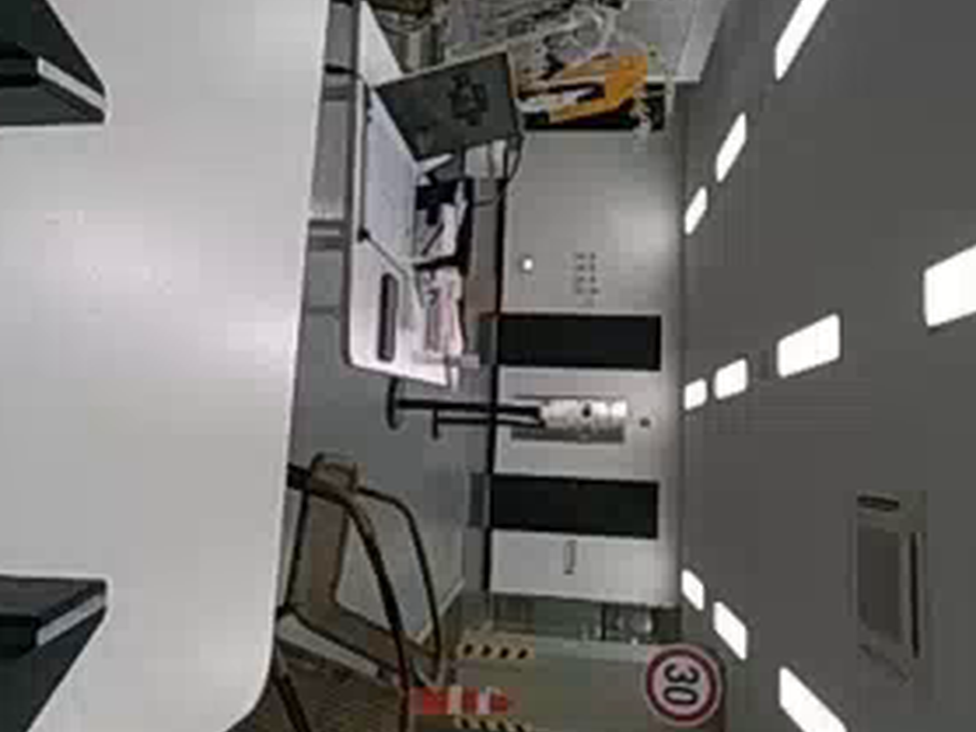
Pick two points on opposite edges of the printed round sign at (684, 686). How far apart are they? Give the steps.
Physical size ≈ 44.8 cm
Edge pixels: (645, 686), (722, 686)
Size in pixels = 722 - 645 = 77 px
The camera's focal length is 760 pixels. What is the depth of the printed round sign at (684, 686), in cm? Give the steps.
Depth = focal length · physical size / size in pixels = 760 · 44.8 / 77 = 442.2 cm
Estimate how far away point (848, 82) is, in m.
4.68
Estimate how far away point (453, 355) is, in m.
1.97
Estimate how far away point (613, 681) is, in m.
7.48
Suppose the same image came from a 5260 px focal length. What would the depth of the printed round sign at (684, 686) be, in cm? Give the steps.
Depth = focal length · physical size / size in pixels = 5260 · 44.8 / 77 = 3060.4 cm
